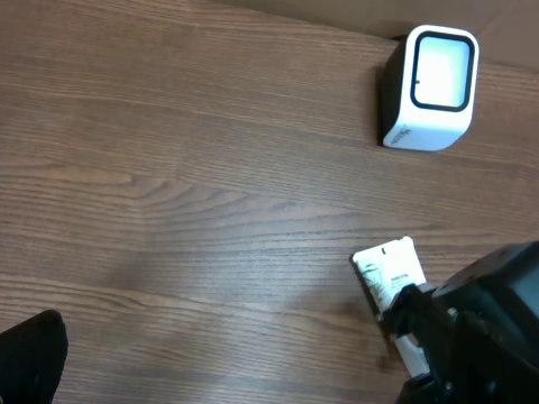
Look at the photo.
Input: Tell me the sideways offset of the cream tube relative to the end effector. Report lengths in m. No need to be exact. Just the number. Use signs: + is left.
Output: -0.15
Input: How far forward must the end effector still travel before its fingertips draw even with the cream tube, in m? No need to be exact. Just the number.
Output: 0.27
